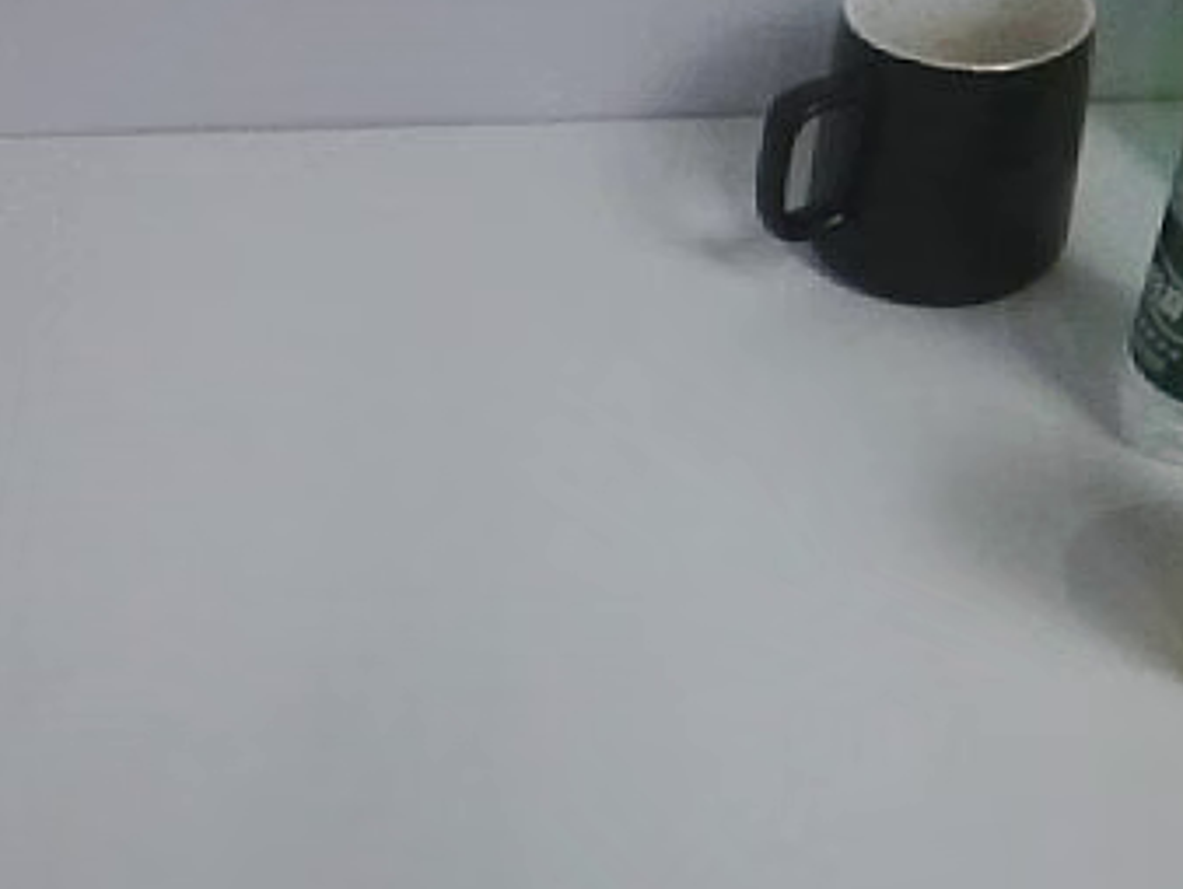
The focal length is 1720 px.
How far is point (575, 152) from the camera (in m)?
0.669
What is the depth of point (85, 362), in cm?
58.4
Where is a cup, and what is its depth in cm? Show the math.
Location: (943, 110)
Edges: (774, 101), (1079, 145)
Size in pixels = sqrt((1079 - 774)**2 + (145 - 101)**2) = 308 px
Actual size ~ 10.3 cm
Depth = focal length * actual size / size in pixels = 1720 * 10.3 / 308 = 57.5 cm
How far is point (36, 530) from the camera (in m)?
0.525
